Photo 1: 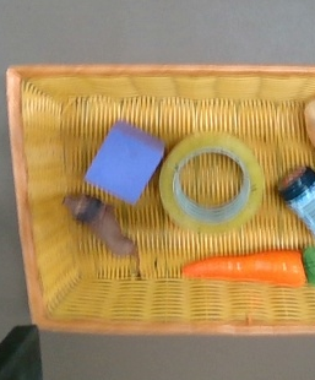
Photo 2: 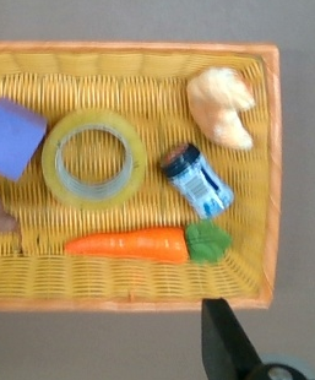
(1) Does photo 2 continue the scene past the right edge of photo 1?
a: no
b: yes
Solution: b
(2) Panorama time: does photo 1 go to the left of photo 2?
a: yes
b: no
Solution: a
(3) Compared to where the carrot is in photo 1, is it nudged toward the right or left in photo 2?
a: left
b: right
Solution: a
